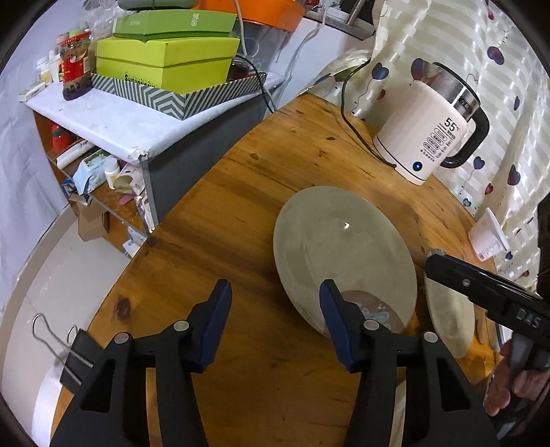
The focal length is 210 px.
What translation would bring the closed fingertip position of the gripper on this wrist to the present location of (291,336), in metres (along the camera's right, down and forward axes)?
(0.013, 0.037, 0.001)

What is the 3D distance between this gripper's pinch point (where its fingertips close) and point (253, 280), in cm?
2.0

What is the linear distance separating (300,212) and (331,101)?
465 mm

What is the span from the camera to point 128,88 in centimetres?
20.5

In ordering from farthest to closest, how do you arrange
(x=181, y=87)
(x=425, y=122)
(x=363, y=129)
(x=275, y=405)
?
(x=363, y=129) > (x=425, y=122) > (x=181, y=87) > (x=275, y=405)

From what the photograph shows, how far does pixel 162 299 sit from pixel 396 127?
427mm

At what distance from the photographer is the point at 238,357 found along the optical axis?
4.46 inches

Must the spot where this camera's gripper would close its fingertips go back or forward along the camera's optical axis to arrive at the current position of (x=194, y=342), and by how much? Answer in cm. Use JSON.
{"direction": "back", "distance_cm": 6.2}

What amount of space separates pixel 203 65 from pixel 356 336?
34.2 cm

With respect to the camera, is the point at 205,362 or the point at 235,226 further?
the point at 235,226

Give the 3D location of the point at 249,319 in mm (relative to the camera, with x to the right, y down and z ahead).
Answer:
(-16, 58, 130)

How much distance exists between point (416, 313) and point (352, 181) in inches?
7.08

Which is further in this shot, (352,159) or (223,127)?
(223,127)

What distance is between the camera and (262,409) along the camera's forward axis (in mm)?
97

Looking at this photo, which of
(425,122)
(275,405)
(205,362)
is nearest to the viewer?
(205,362)

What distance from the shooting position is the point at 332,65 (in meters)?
0.347

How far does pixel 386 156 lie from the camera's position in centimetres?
34.4

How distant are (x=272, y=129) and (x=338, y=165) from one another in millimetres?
102

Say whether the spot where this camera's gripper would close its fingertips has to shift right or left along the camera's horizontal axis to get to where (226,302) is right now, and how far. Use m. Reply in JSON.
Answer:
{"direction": "left", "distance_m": 0.024}

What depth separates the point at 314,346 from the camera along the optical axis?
0.430 feet

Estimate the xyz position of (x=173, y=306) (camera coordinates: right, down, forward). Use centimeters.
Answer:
(-6.3, 4.8, 11.8)

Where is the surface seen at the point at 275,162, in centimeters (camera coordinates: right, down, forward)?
(0.3, -7.5, 22.4)

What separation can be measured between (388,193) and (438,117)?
0.177 meters

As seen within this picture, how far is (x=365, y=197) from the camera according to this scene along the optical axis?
0.808 ft

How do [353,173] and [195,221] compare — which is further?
[353,173]

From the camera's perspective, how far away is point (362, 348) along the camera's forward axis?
64 millimetres

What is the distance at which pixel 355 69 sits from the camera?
32.0 cm
